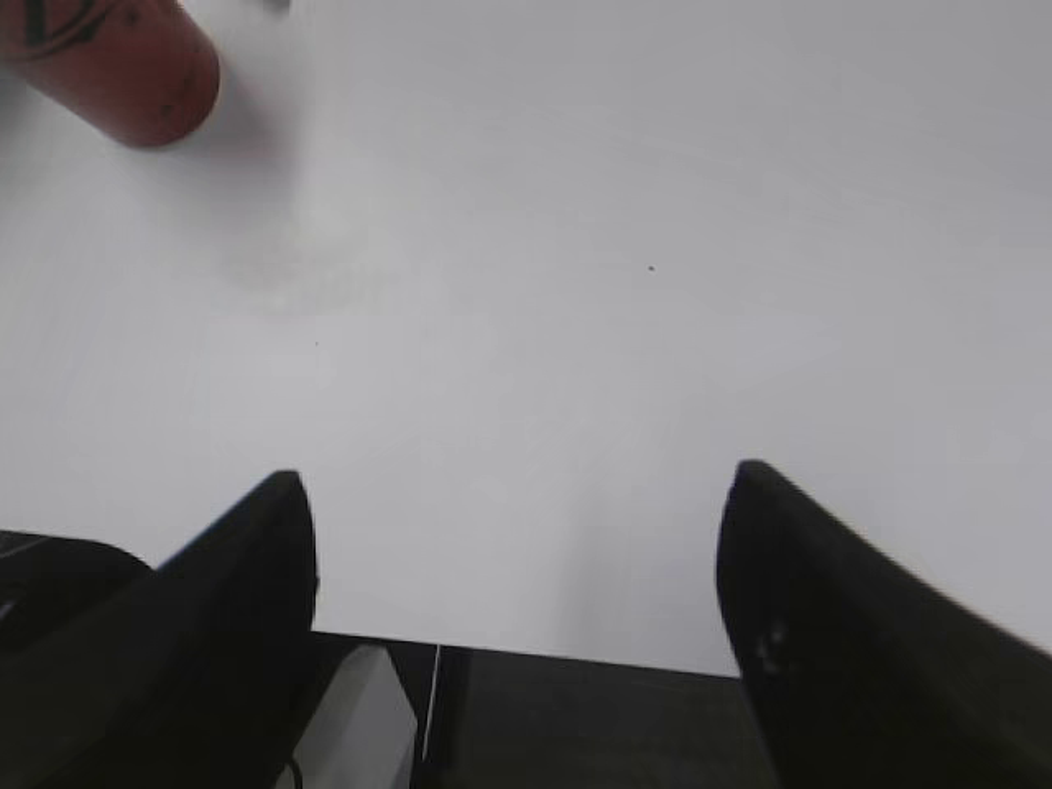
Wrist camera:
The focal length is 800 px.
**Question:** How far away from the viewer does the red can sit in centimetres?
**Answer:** I'd say 27.3cm.

